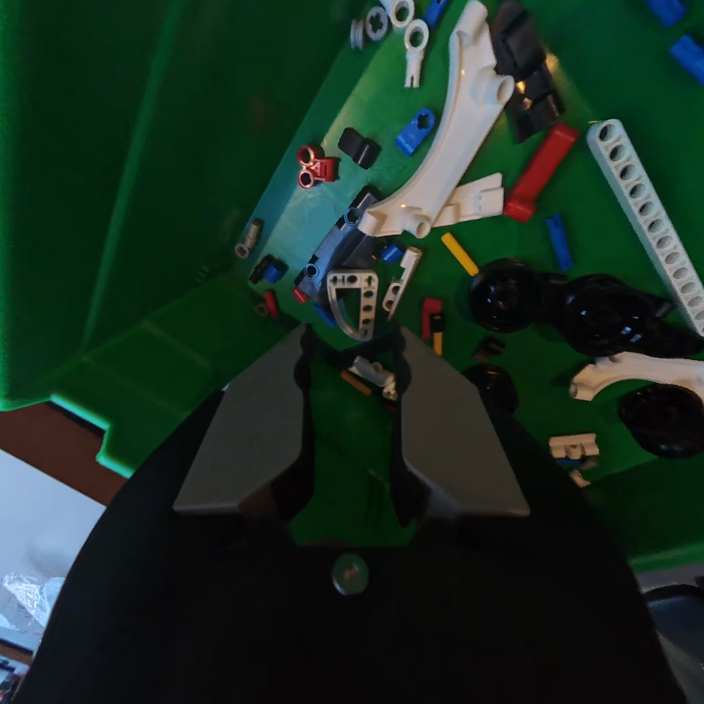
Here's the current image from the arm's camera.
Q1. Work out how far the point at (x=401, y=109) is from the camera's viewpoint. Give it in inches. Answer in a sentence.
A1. The depth of the point at (x=401, y=109) is 4.7 in.

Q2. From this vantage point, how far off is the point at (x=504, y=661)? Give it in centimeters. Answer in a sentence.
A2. In this image, the depth of the point at (x=504, y=661) is roughly 4.1 cm.

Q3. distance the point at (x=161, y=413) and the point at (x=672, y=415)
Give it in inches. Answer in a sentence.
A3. A straight line from the point at (x=161, y=413) to the point at (x=672, y=415) would be 8.9 in long.

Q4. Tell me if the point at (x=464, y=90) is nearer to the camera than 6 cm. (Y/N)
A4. N.

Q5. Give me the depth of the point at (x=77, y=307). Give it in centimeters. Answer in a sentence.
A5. The point at (x=77, y=307) has a depth from the camera of 9.7 cm.

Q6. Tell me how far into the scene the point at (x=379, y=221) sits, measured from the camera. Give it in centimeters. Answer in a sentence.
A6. The camera sees the point at (x=379, y=221) at a depth of 12.7 cm.

